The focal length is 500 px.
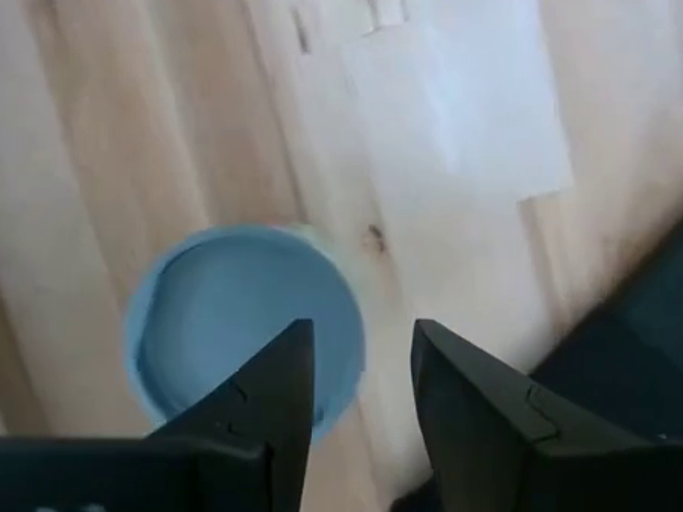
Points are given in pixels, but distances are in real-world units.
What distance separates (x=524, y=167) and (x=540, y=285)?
0.145 feet

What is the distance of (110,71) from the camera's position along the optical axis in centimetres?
17.6

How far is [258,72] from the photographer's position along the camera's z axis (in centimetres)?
17.8

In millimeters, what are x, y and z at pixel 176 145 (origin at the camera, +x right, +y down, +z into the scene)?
(-61, -41, 180)

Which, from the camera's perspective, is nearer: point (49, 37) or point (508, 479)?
point (508, 479)

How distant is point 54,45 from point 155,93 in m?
0.04

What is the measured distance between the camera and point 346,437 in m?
0.20

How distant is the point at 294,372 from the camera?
7.9 centimetres

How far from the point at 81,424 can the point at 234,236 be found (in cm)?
12.2

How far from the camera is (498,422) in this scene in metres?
0.07

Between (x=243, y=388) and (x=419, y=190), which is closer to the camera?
(x=243, y=388)

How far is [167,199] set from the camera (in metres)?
0.18

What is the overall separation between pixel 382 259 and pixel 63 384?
0.14m

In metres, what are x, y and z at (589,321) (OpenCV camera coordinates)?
(0.090, 0.024, 0.184)

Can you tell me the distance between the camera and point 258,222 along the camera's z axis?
184 mm

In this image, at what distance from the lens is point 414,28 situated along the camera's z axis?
177mm

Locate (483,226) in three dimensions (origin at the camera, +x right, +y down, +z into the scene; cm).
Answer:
(5.2, -1.1, 18.6)

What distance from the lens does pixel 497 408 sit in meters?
0.07

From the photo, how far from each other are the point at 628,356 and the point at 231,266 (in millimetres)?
140

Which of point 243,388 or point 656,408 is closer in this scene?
point 243,388

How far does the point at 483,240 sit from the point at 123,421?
0.514 feet
